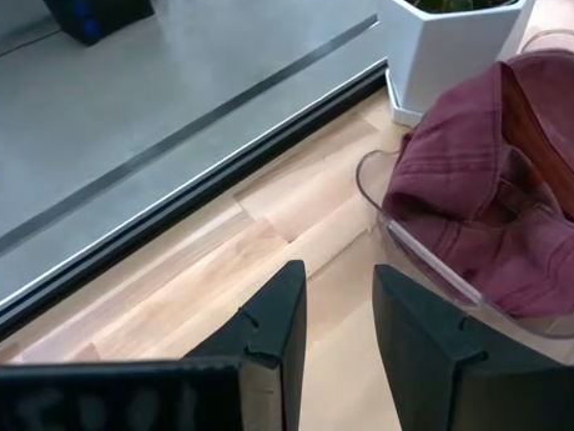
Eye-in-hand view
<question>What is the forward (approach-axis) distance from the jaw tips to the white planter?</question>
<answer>27.7cm</answer>
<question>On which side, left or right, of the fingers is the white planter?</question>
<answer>right</answer>
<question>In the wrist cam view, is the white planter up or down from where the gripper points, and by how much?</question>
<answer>7.0cm up</answer>
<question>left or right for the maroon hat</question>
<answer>right</answer>
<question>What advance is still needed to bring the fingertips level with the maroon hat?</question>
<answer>19.5cm</answer>
